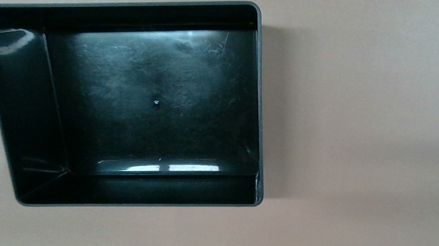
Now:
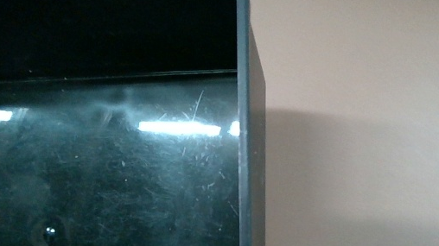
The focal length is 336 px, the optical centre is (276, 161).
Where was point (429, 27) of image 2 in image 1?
out of view
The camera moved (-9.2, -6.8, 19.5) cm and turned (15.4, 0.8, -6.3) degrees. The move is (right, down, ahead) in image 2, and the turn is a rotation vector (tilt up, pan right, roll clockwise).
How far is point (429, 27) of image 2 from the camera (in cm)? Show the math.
In image 1: out of view, so can't triangulate
Estimated depth ≈ 30.1 cm
